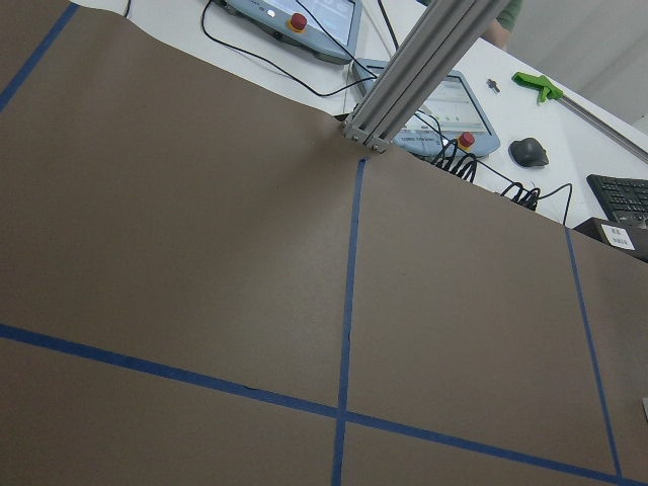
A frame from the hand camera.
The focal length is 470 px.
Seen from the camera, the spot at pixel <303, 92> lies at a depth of 832 millimetres.
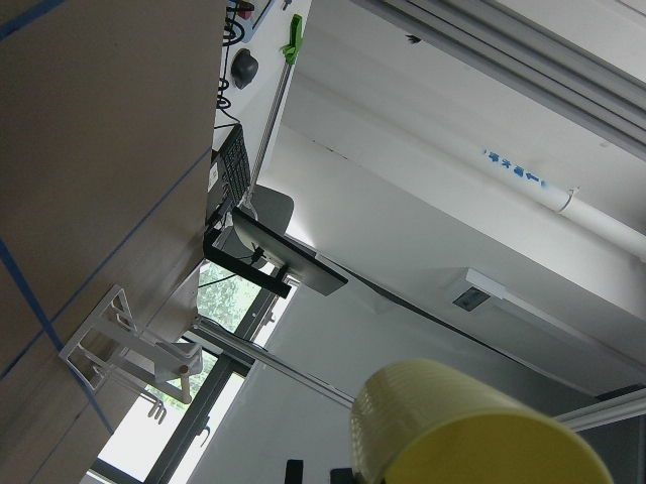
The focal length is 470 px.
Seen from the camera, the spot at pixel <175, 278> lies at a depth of 1049 millimetres.
